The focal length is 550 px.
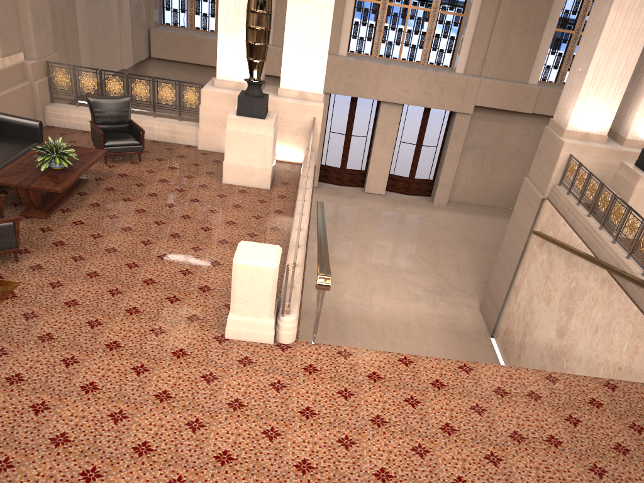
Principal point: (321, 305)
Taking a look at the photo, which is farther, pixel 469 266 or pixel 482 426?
pixel 469 266

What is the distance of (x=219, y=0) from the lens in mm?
8258

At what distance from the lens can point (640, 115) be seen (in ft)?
29.5

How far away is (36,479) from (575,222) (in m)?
7.85

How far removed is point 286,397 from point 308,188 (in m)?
3.98

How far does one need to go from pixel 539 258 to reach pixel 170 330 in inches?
269

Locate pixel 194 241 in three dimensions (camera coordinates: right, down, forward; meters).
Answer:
(-1.50, -0.75, 6.51)

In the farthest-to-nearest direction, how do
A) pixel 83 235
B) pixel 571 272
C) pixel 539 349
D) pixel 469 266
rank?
pixel 469 266, pixel 539 349, pixel 571 272, pixel 83 235

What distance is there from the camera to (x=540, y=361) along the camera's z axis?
8.93 meters

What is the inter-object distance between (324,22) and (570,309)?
18.6 ft

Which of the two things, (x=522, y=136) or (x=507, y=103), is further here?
(x=522, y=136)

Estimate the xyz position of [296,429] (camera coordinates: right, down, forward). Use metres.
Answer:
(-0.19, 0.95, 4.21)

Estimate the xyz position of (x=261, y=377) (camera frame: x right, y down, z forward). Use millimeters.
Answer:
(-506, 605, 4664)

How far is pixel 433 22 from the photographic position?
1489cm

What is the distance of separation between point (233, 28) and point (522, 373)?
6.69m

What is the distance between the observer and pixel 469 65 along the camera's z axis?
14.9m

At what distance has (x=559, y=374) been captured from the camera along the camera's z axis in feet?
17.3

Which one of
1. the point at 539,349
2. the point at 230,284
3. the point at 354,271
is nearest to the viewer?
the point at 230,284

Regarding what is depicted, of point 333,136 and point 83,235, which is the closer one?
point 83,235

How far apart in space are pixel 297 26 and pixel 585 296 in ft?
19.1

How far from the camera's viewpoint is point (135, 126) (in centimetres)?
829

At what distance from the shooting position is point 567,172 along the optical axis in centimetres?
926

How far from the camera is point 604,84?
8.77 meters
